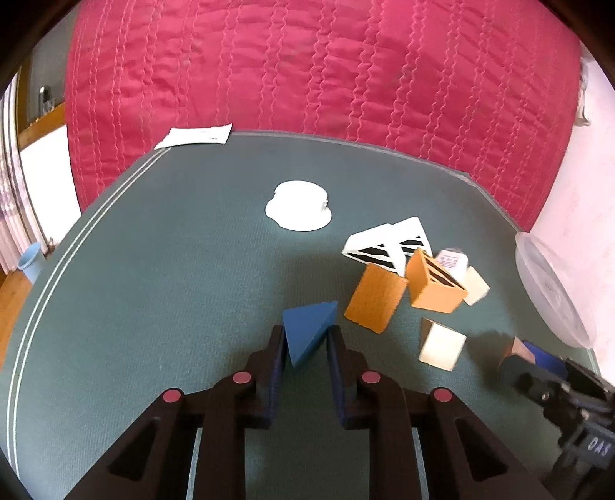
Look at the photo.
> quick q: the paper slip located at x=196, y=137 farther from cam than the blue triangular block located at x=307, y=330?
Yes
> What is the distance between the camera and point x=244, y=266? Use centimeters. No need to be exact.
Around 17 cm.
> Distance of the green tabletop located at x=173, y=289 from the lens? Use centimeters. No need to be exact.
About 15 cm.
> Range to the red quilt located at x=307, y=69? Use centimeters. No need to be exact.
It's roughly 36 cm from the lens.
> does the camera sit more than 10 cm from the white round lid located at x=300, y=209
Yes
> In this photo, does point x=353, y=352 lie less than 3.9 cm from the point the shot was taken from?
No
